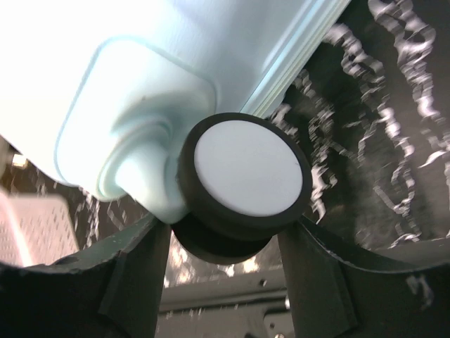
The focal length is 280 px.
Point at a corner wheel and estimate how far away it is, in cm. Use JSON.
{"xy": [246, 172], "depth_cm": 10.4}
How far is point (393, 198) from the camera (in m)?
0.283
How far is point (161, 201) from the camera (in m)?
0.105
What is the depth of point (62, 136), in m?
0.099
